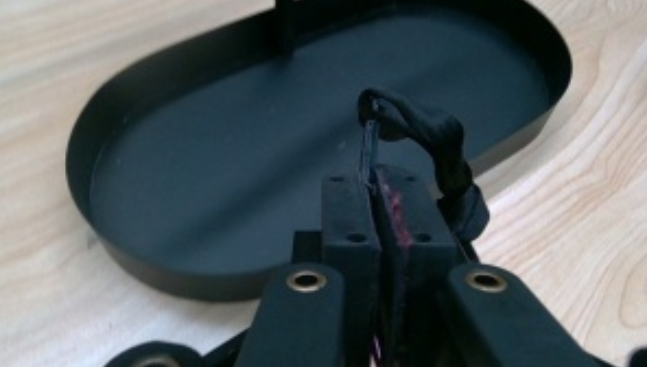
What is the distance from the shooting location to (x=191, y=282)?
0.196 m

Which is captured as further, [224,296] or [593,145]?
[593,145]

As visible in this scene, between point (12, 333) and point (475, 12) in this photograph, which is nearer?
point (12, 333)

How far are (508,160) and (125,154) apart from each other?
213mm

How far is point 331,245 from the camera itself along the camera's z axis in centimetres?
8.0

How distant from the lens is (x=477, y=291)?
0.069 meters

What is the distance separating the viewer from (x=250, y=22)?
287mm

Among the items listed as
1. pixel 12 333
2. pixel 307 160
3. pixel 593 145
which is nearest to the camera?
pixel 12 333

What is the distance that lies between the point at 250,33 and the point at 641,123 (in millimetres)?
250

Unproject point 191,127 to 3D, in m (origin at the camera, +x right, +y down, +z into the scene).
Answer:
(-0.076, -0.032, 0.270)

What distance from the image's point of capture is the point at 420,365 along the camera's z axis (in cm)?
8.3

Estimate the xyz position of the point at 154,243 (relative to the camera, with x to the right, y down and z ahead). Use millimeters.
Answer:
(-81, 29, 227)

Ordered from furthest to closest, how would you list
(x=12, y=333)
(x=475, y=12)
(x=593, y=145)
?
(x=475, y=12) > (x=593, y=145) > (x=12, y=333)

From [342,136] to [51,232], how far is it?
158 mm

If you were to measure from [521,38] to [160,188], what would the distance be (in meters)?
0.255

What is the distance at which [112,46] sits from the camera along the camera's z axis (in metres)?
0.312

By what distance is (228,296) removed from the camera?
0.205 metres

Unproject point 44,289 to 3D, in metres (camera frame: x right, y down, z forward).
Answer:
(-0.125, 0.048, 0.212)

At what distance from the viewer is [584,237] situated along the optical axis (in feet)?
0.799

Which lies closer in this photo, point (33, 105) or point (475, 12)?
point (33, 105)

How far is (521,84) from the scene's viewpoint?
308 millimetres

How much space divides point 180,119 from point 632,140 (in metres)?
0.270

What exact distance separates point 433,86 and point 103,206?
0.674 ft
